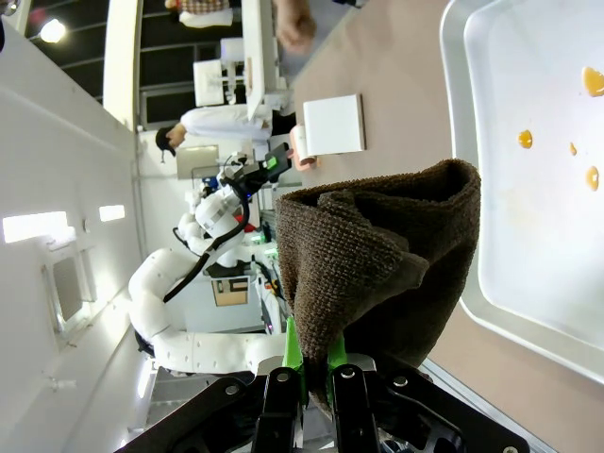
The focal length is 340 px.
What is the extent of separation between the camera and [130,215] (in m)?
5.130

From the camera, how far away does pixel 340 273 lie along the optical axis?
0.109 metres

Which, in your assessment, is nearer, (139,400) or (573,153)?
(573,153)

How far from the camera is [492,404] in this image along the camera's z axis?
340 millimetres

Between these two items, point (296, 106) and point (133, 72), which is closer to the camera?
point (296, 106)

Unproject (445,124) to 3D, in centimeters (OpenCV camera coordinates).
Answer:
(17.9, -13.6, 39.0)

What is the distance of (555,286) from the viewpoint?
0.836 feet

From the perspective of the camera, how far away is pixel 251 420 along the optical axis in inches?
3.74

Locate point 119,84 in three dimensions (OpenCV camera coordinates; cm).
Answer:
(-326.2, -265.1, 515.0)

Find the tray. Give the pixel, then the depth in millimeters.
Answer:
(458,142), 340 millimeters

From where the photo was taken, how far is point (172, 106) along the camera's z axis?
5891 mm

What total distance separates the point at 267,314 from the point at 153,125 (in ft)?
15.337

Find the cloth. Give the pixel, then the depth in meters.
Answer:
(377, 255), 0.104 meters

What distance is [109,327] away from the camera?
3.412 meters

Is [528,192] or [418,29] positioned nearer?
[528,192]

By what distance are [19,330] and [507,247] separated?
2607 mm

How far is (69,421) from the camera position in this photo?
1.976 m

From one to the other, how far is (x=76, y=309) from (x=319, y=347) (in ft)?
11.066

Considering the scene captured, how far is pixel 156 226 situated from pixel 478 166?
20.549 feet
